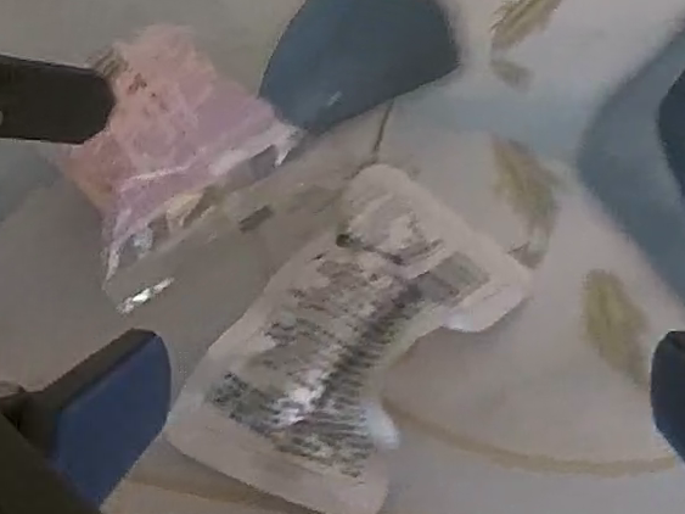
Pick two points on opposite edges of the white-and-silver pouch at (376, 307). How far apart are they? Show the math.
Physical span: about 10.3 cm
Edges: (254, 489), (444, 207)
Span in pixels = sqrt((444 - 254)^2 + (489 - 207)^2) = 340 px
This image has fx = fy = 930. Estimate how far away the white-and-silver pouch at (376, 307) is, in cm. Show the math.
Depth = focal length * physical span / span in pixels = 930 * 10.3 / 340 = 28.2 cm
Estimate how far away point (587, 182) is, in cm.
29.1
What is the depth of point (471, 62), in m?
0.320
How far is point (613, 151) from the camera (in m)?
0.295
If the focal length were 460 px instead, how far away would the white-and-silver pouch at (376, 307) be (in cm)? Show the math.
Depth = focal length * physical span / span in pixels = 460 * 10.3 / 340 = 13.9 cm
